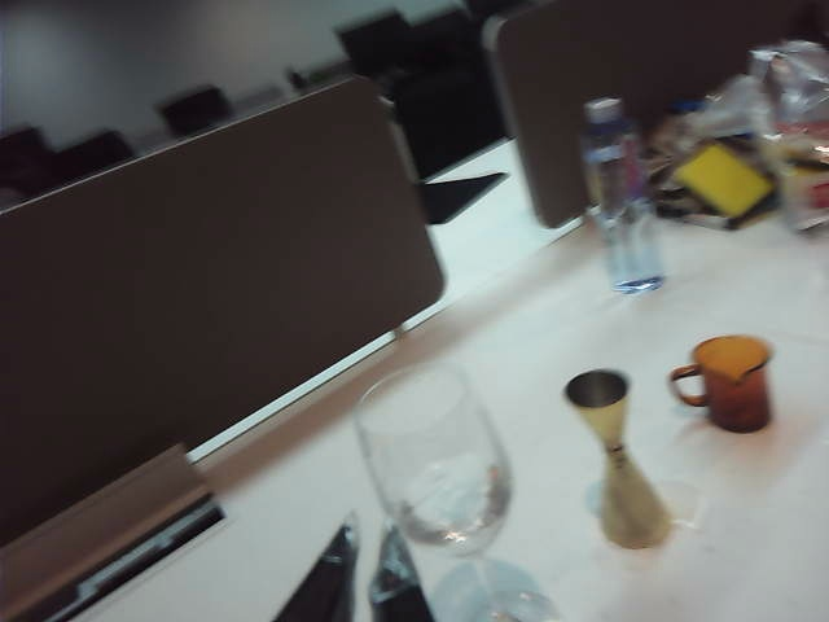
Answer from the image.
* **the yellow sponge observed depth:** 81.0 centimeters
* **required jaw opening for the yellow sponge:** 10.4 centimeters
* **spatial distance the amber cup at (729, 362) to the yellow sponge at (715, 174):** 42.7 centimeters
